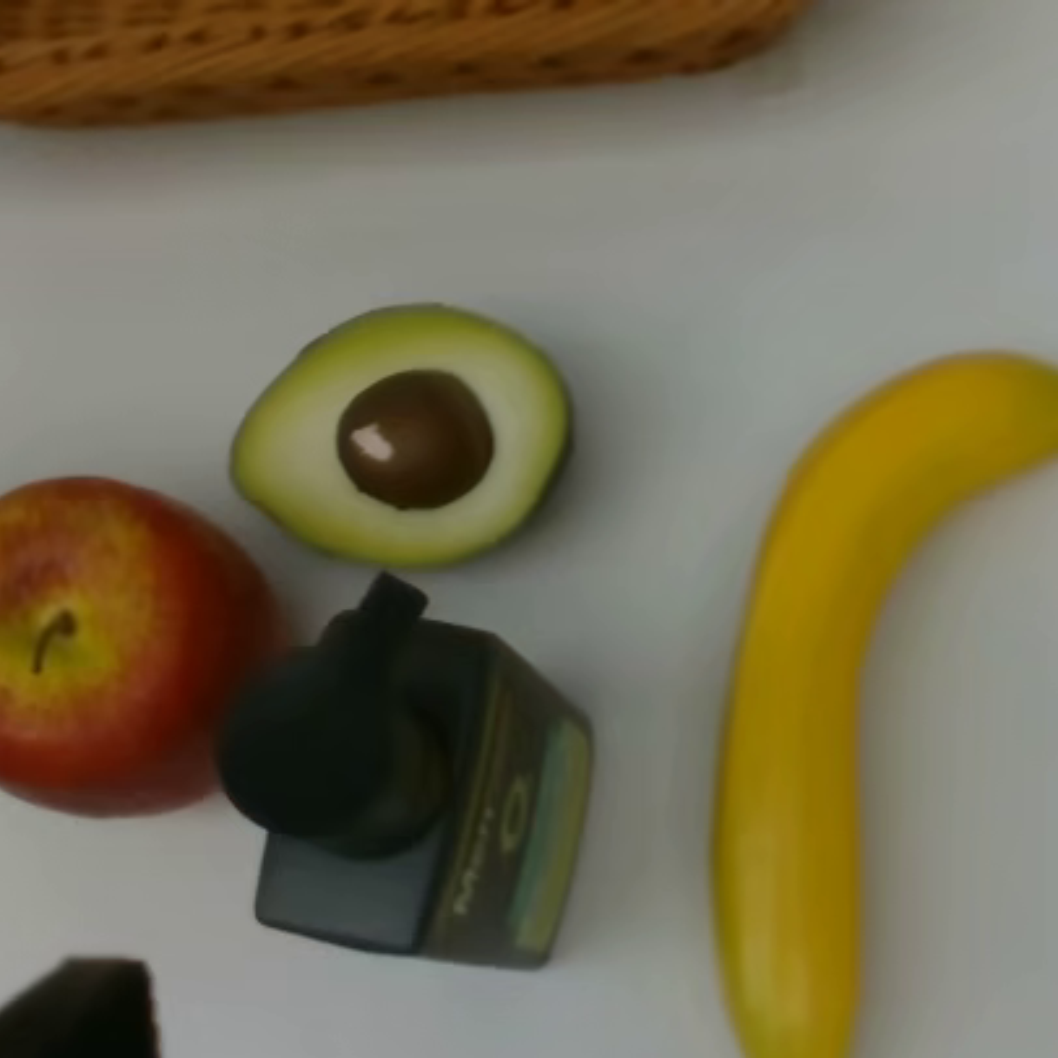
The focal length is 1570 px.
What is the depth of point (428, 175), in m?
0.448
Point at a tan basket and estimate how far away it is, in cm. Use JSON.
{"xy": [45, 63], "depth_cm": 39.0}
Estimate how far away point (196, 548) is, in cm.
36.6
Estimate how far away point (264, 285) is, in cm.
44.7
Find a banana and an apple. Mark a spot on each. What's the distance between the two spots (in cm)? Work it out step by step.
Banana: pixel (955, 428), depth ≈ 37.1 cm
Apple: pixel (92, 624), depth ≈ 35.5 cm
Offset in the image plane ≈ 20.3 cm
Depth offset = 37.1 - 35.5 = 1.6 cm
Distance = sqrt(offset in the image plane^2 + depth offset^2) = sqrt(20.3^2 + 1.6^2) = 20.4 cm
